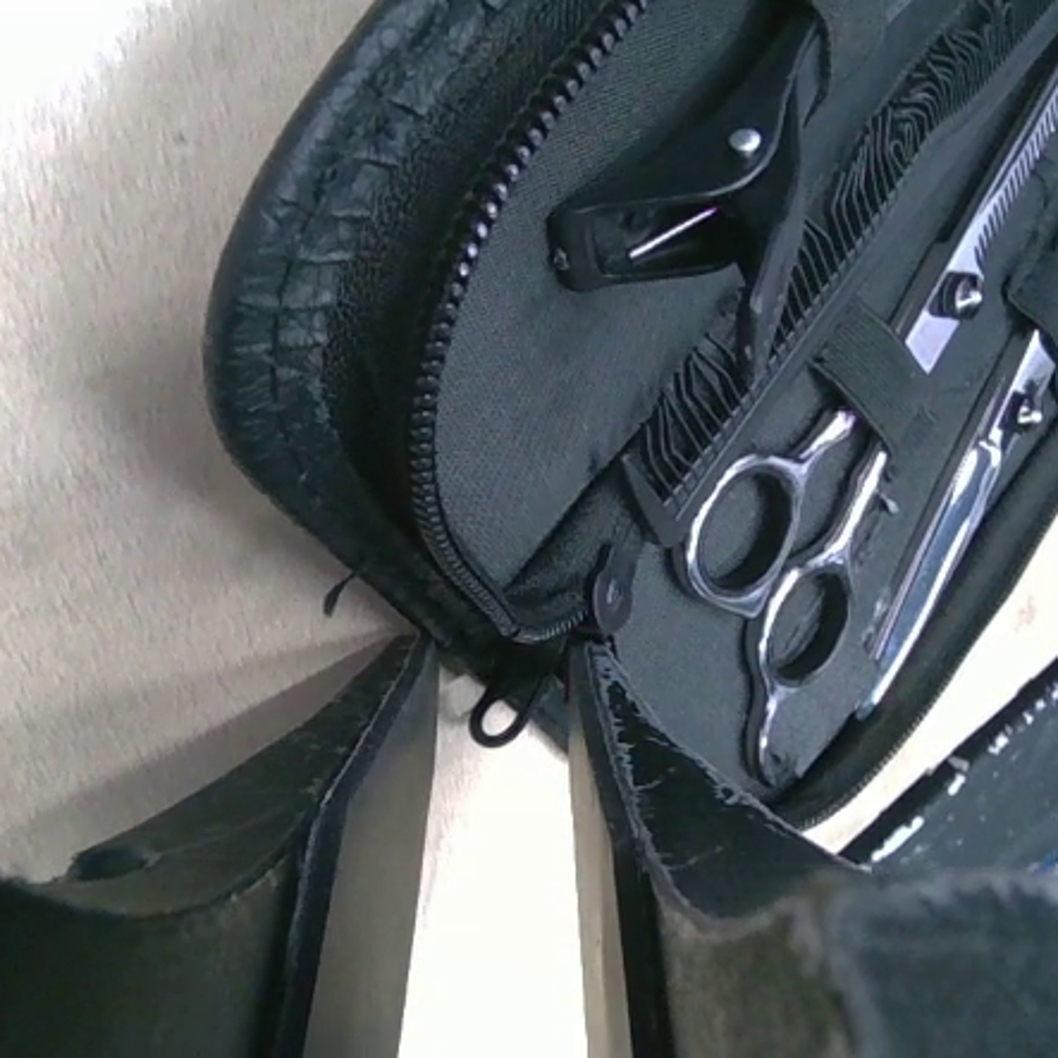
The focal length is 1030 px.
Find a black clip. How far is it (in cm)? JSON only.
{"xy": [696, 211], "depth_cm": 12.7}
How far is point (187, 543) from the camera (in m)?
0.126
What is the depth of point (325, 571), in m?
0.139
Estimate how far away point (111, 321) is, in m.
0.114
